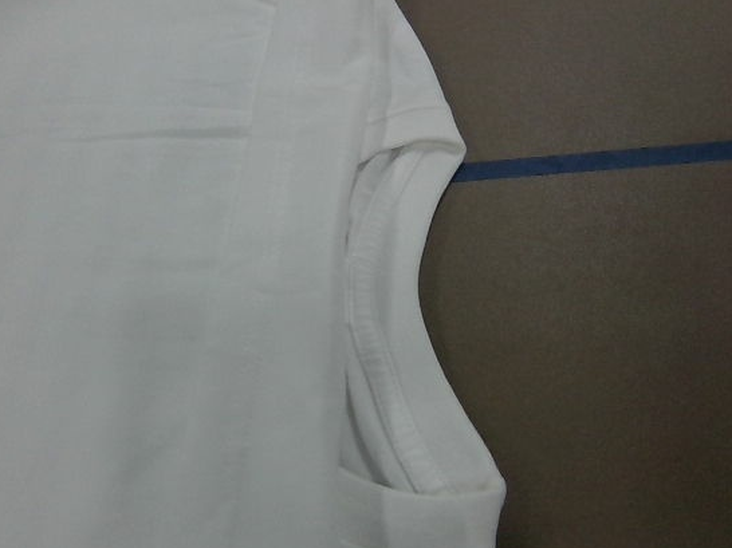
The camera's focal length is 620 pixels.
How much distance separates the camera from the point at (x=688, y=224)?
(a) 171 mm (b) 244 mm
(b) 244 mm
Is it the point at (x=457, y=11) or the point at (x=78, y=516) that's farther from the camera?
(a) the point at (x=78, y=516) (b) the point at (x=457, y=11)
(b) the point at (x=457, y=11)
Check: the point at (x=420, y=211) nearer than 110 mm to camera?
(a) Yes (b) No
(b) No
I'd like to know how much farther the point at (x=309, y=42) is than the point at (x=317, y=375) from where the camera is.
(a) 96 mm (b) 56 mm
(a) 96 mm
I want to know how far the point at (x=345, y=60) is from the camera.
(a) 183 mm (b) 314 mm (c) 540 mm
(b) 314 mm
how far between the point at (x=309, y=42) and the point at (x=317, y=375)
(a) 186 mm (b) 51 mm (c) 355 mm (d) 98 mm
(a) 186 mm
Taking depth into account, what's the distance between the point at (x=78, y=516) and the point at (x=457, y=11)?
(a) 489 mm (b) 287 mm
(b) 287 mm
